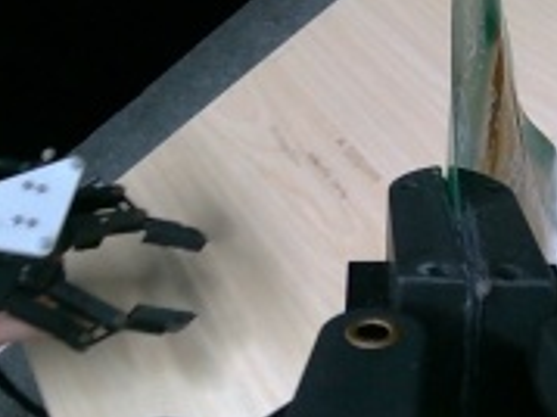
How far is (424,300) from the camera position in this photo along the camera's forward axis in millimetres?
78

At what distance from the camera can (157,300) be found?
52.0cm

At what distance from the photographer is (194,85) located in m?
1.42

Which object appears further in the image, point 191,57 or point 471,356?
point 191,57

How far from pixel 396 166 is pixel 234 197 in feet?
0.42

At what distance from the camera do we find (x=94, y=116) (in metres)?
1.34

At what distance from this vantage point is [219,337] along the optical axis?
48.3cm

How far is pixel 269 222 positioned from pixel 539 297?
0.43 m

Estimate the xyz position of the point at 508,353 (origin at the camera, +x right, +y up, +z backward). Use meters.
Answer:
(0.027, -0.017, -0.078)

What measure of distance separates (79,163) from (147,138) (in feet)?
3.33

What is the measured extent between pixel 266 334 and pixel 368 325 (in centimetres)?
40.3

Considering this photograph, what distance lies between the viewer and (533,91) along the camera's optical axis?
44.9 centimetres

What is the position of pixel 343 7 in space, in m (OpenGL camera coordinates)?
(0.055, 0.168, -0.556)

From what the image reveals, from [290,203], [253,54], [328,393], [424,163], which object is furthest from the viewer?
[253,54]

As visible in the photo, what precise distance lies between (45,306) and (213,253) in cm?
12.9

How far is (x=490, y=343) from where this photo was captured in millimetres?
78

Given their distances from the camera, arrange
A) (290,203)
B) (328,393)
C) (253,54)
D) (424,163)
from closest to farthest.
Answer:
(328,393) → (424,163) → (290,203) → (253,54)

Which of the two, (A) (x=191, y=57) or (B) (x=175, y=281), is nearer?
(B) (x=175, y=281)

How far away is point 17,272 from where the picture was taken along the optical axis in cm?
42.2

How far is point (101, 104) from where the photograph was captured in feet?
4.35

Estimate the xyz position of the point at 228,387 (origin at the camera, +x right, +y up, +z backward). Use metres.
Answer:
(-0.031, -0.118, -0.466)

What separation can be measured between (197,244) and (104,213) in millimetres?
64
